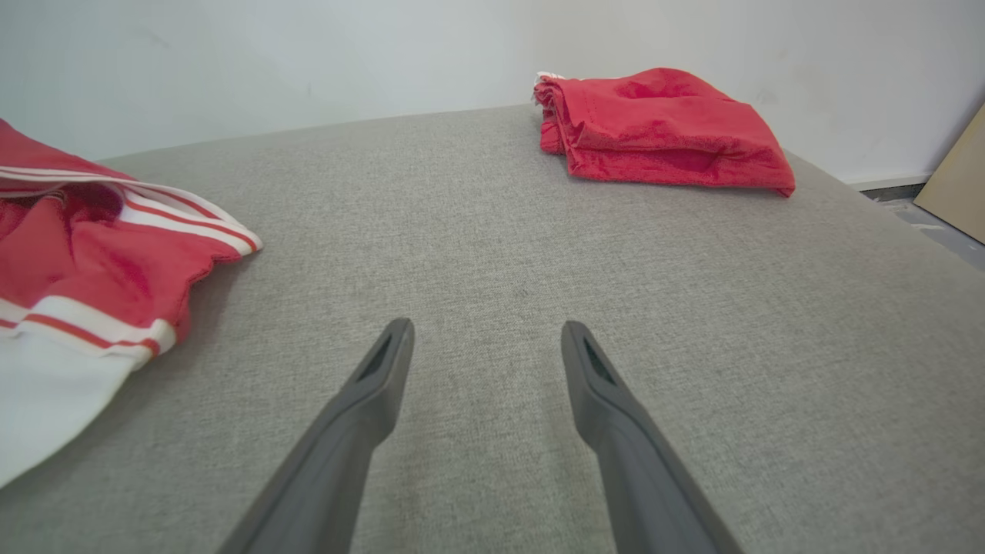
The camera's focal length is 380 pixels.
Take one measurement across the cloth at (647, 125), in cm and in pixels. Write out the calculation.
Real size ≈ 14.9 cm
Edges: (543, 116), (773, 136)
Size in the image = √((773 − 543)² + (136 − 116)²) = 231 px
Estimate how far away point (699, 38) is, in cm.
54.4
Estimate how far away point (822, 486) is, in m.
0.12
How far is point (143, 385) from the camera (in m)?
0.14
